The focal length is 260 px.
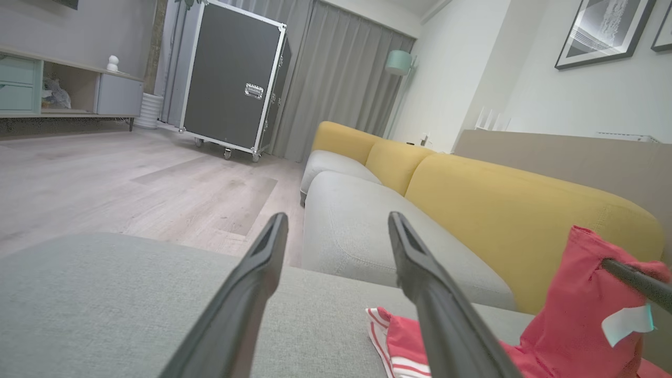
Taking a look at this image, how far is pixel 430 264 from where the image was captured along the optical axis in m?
0.075

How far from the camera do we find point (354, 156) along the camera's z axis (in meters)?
2.821

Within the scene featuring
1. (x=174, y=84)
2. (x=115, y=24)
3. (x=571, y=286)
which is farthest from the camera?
(x=174, y=84)

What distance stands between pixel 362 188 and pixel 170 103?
3190 millimetres

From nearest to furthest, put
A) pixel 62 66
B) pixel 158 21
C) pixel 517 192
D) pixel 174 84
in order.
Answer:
pixel 517 192 → pixel 62 66 → pixel 158 21 → pixel 174 84

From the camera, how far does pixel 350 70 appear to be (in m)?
3.384

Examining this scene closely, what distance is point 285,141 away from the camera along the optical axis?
3.528m

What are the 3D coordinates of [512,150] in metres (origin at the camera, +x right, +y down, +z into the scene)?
(0.942, -0.269, 1.348)

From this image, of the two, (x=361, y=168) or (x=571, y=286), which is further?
(x=361, y=168)

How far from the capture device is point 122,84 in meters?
2.035

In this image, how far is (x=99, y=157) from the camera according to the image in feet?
5.093

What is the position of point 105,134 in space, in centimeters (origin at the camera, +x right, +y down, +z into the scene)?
(-186.6, -53.8, 201.6)

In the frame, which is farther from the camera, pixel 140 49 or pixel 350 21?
pixel 350 21

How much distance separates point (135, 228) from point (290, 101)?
2804mm

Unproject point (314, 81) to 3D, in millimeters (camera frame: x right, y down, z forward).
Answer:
(-281, -1570, 3367)

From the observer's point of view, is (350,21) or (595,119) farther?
(350,21)

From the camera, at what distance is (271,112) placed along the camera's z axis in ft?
8.712

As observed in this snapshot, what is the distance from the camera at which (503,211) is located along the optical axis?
2.951 feet

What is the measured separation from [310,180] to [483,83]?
1.390 metres

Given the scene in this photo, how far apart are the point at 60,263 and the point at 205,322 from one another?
0.356 metres

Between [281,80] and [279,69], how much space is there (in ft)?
0.973

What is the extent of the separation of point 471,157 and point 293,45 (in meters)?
2.699

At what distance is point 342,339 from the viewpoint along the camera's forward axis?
0.943 ft
